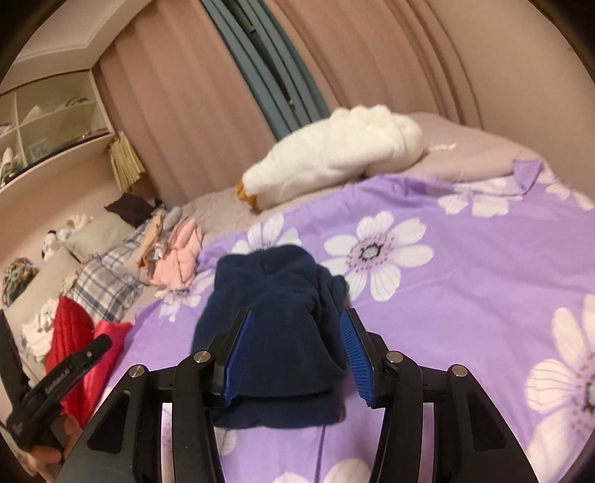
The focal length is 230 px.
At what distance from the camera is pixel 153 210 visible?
52.39 inches

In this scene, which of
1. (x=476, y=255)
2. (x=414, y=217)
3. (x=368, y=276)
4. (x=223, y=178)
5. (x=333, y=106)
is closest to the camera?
(x=476, y=255)

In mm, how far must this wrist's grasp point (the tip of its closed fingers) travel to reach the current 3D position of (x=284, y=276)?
185

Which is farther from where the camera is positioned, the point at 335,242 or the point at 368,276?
the point at 335,242

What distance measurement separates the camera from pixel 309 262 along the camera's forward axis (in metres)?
0.335

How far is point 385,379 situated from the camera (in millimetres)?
68

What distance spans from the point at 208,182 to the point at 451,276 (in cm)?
151.2

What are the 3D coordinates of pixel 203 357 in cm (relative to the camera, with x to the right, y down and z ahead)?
(-3.4, 3.8, 7.6)

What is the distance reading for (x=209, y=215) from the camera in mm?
1039

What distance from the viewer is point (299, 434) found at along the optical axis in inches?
8.37

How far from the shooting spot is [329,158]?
0.534 meters

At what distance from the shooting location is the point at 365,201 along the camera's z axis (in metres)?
0.497

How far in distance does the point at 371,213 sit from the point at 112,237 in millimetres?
1386

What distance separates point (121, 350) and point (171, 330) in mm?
246

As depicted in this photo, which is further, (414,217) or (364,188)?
(364,188)

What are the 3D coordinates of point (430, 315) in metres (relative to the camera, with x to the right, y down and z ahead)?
(0.178, 0.080, 0.260)

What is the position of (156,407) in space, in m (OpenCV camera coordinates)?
(-0.050, 0.055, 0.059)

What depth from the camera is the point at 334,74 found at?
92.7cm

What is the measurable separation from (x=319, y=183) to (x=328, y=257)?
0.721 feet

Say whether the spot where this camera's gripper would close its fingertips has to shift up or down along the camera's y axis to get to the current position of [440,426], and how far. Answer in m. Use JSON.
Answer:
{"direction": "down", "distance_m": 0.024}

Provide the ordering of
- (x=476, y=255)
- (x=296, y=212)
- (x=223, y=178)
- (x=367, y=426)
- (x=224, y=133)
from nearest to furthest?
(x=367, y=426) → (x=476, y=255) → (x=296, y=212) → (x=224, y=133) → (x=223, y=178)

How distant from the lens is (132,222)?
3.965 ft

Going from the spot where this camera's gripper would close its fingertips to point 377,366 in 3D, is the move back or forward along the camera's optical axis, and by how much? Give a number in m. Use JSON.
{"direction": "back", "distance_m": 0.057}

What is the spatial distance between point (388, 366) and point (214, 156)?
1532mm

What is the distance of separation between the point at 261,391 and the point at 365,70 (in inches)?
53.19

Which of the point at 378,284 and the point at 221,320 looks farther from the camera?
the point at 378,284

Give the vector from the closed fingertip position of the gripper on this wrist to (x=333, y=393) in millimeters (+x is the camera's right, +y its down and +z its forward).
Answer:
(42, 121, 97)
